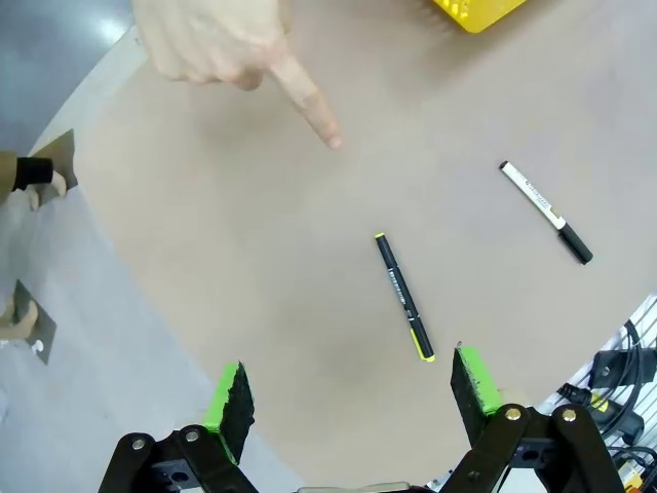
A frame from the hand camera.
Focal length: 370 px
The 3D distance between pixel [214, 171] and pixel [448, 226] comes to 9.5 inches.
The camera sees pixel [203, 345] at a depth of 15.0 inches.
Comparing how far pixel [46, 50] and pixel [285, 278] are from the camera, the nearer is pixel [285, 278].
